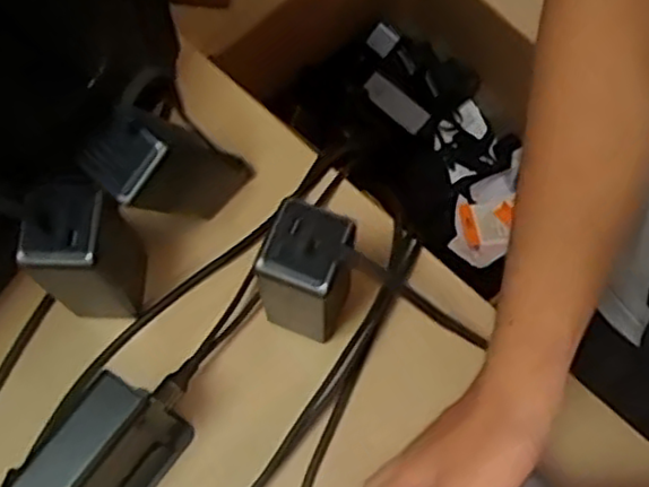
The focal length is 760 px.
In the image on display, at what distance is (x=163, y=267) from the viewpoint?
57.8cm

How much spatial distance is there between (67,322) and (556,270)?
358 millimetres

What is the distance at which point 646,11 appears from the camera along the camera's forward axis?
0.34 metres

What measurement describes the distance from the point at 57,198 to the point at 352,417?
24.8cm

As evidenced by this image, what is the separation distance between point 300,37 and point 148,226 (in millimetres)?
807

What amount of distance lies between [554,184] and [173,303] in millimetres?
314

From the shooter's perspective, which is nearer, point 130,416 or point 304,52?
point 130,416

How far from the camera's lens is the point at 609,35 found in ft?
1.12

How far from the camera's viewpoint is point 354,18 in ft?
4.46

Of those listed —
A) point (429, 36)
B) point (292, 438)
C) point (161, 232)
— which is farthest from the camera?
point (429, 36)

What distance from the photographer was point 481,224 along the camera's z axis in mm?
1308

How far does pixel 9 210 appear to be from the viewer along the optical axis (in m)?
0.44

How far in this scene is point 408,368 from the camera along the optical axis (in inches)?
21.33

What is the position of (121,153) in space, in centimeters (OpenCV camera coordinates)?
(-12.9, -5.7, 48.7)

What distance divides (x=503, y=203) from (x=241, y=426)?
2.988 ft

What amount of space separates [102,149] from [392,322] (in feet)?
0.76

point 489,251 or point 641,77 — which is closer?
point 641,77

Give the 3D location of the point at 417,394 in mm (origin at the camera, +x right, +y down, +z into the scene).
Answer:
(67, 108, 539)

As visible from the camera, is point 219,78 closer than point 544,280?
No

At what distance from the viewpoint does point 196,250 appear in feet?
1.94

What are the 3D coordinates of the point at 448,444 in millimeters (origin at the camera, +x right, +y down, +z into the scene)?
(65, 106, 395)

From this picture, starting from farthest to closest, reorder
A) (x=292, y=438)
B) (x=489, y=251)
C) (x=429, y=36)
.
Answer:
(x=429, y=36) → (x=489, y=251) → (x=292, y=438)

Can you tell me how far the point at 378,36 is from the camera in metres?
1.36
